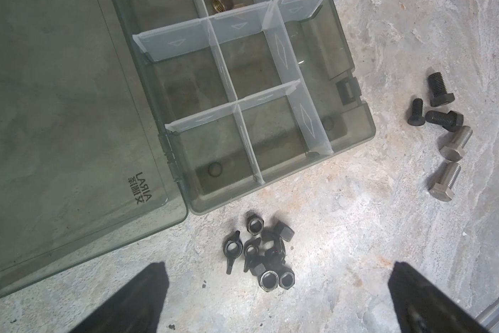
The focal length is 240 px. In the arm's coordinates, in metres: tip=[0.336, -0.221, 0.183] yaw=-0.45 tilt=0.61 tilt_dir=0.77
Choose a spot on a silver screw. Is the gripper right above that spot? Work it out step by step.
Silver screw: pixel (441, 191)
Going straight down, the gripper lands at: (240, 202)
Offset right in the picture ≈ 0.255 m
Offset up in the picture ≈ 0.005 m
Picture right, in the arm's axes = (cos(yaw), sin(yaw)) = (cos(-0.45), sin(-0.45)) = (0.900, -0.435)
Picture up, in the arm's axes = (-sin(yaw), cos(yaw)) = (0.435, 0.900)
Move = offset right × picture right + offset up × picture up = 0.255 × (0.900, -0.435) + 0.005 × (0.435, 0.900) = (0.232, -0.106) m
New position = tip + move = (0.336, -0.221) + (0.232, -0.106) = (0.568, -0.327) m
Length of the move = √(0.232² + (-0.106)²) = 0.255 m
Lined up (within 0.02 m)? 0.255 ≥ 0.02, so no
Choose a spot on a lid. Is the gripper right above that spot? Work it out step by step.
Lid: pixel (58, 170)
Going straight down, the gripper lands at: (240, 202)
Offset right in the picture ≈ -0.169 m
Offset up in the picture ≈ 0.034 m
Picture right, in the arm's axes = (cos(yaw), sin(yaw)) = (cos(-0.45), sin(-0.45)) = (0.900, -0.435)
Picture up, in the arm's axes = (-sin(yaw), cos(yaw)) = (0.435, 0.900)
Move = offset right × picture right + offset up × picture up = -0.169 × (0.900, -0.435) + 0.034 × (0.435, 0.900) = (-0.137, 0.104) m
New position = tip + move = (0.336, -0.221) + (-0.137, 0.104) = (0.199, -0.117) m
Length of the move = √((-0.137)² + 0.104²) = 0.172 m
Lined up (within 0.02 m)? 0.172 ≥ 0.02, so no
